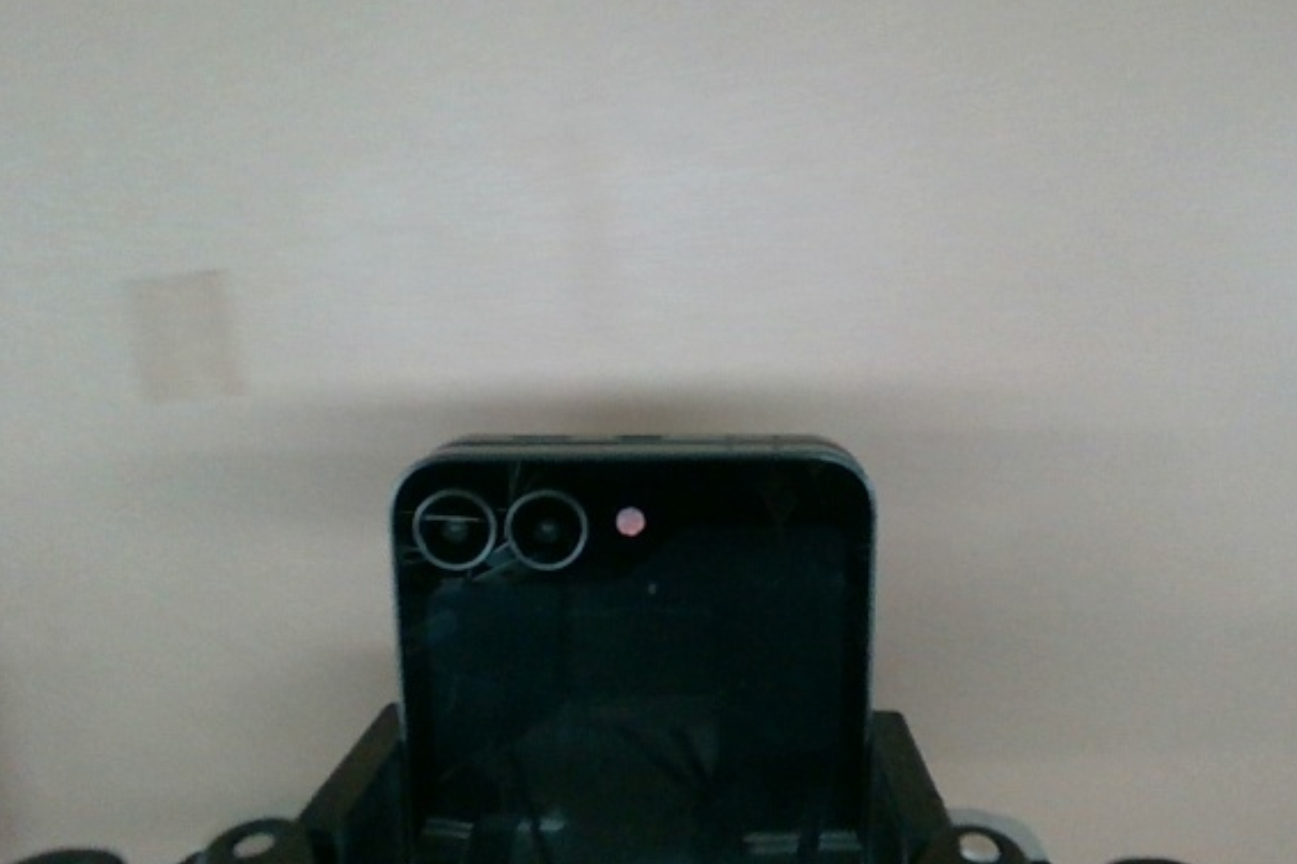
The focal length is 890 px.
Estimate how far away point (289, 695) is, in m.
0.221
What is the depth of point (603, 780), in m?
0.133
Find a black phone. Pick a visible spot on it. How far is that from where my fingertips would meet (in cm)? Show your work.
Where the fingertips would meet: at (643, 742), depth ≈ 16.4 cm
Black phone: at (633, 613), depth ≈ 13.1 cm
Ahead = object depth - fingertip depth = 13.1 - 16.4 = -3.3 cm
Right of the fingertips ≈ 0.1 cm
Down from the fingertips ≈ -3.2 cm
Straight-line distance = √(ahead² + right² + down²) = √((-3.3)² + 0.1² + (-3.2)²) = 4.6 cm
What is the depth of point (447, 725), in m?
0.132
